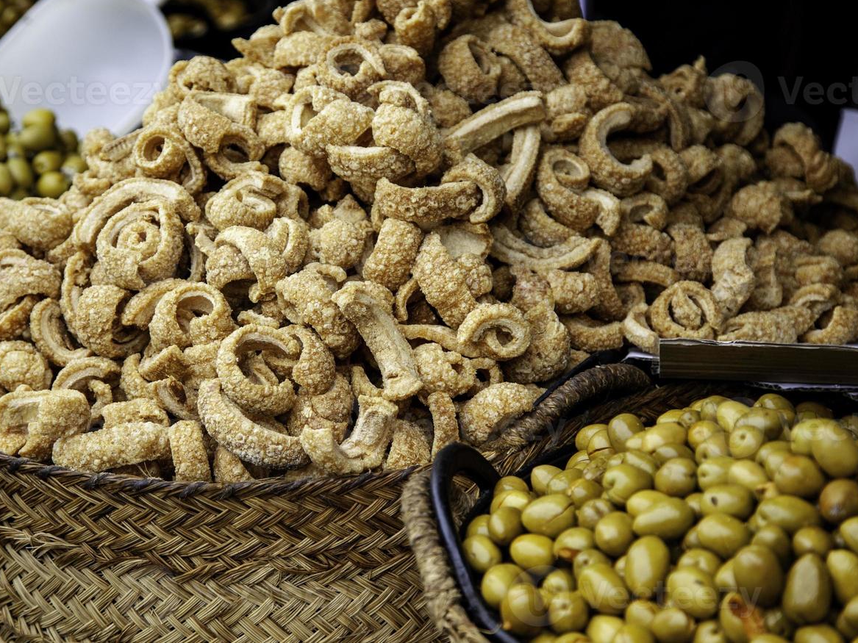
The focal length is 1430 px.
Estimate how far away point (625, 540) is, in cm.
53.4
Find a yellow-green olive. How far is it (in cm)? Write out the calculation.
Position in the image: (807, 590)
Opposite edges: (803, 624), (812, 553)
Size in the image = √((812 - 803)² + (624 - 553)²) = 72 px
Actual size ≈ 2.5 cm
Distance = focal length × actual size / size in the image = 1430 × 2.5 / 72 = 49.7 cm
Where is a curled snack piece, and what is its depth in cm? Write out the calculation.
Position in the image: (380, 335)
Opposite edges: (353, 281), (410, 394)
Size in the image = √((410 - 353)² + (394 - 281)²) = 127 px
Actual size ≈ 5.7 cm
Distance = focal length × actual size / size in the image = 1430 × 5.7 / 127 = 64.2 cm
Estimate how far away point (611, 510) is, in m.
0.550
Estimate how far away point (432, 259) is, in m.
0.661
